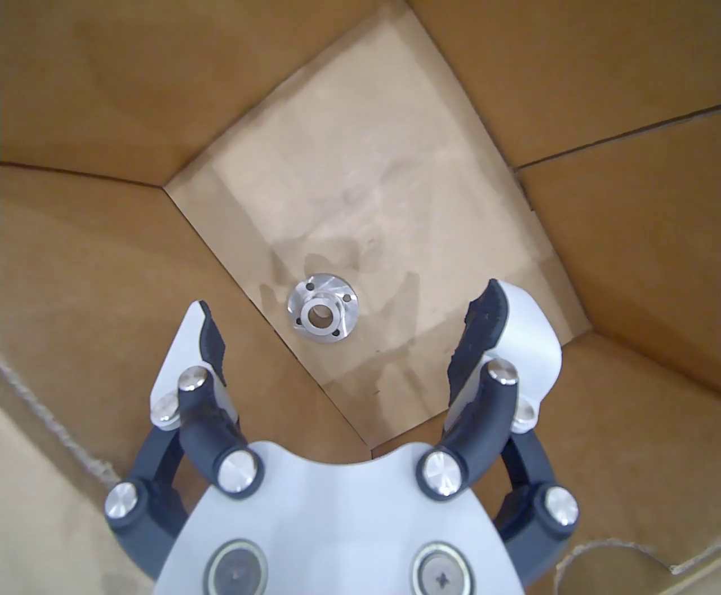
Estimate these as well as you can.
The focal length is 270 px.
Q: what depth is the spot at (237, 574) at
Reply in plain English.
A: The depth is 43 millimetres.
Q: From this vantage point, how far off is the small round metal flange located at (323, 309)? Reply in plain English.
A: Its depth is about 205 millimetres.
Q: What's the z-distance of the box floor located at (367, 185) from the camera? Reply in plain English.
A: Its depth is about 195 millimetres.
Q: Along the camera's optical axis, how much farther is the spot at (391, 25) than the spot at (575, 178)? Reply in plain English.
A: Looks like 27 millimetres.
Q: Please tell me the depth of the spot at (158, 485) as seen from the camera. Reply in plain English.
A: About 66 millimetres.
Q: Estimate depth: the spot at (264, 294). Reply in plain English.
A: 218 millimetres or so.
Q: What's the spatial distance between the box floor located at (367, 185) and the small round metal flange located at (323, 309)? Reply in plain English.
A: Around 97 millimetres.
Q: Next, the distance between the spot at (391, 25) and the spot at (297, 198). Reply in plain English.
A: Roughly 132 millimetres.
